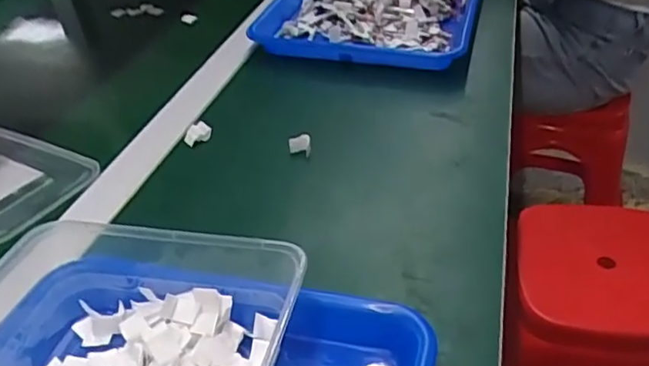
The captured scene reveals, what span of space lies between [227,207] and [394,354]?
221mm

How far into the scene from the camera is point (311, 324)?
1.170 ft

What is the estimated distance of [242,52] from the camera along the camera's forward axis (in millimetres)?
702

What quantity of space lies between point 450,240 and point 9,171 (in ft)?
1.256

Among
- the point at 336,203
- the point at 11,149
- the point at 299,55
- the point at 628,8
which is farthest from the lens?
the point at 628,8

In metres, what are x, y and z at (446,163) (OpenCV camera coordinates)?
(0.107, -0.017, 0.504)

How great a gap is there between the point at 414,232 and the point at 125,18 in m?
0.579

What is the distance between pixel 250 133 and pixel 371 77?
0.162 m

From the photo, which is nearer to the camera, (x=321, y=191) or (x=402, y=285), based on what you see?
(x=402, y=285)

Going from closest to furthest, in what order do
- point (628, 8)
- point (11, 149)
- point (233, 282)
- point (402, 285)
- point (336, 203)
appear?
point (233, 282), point (402, 285), point (336, 203), point (11, 149), point (628, 8)

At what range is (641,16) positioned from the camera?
102.1 cm

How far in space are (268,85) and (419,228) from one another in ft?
0.854

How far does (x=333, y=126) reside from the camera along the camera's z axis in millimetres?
554

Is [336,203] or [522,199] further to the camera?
[522,199]

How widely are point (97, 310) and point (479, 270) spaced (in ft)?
0.832

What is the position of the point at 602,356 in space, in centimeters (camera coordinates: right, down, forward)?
(36.2, 22.5, 71.9)

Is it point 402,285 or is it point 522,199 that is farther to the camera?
point 522,199

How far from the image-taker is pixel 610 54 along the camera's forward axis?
1.075m

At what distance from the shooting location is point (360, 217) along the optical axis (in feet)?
1.548

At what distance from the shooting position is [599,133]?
1183 mm

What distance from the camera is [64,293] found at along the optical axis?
1.254ft

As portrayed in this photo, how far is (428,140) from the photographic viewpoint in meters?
0.526

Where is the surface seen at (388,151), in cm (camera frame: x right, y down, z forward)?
(5.9, -2.8, 52.7)
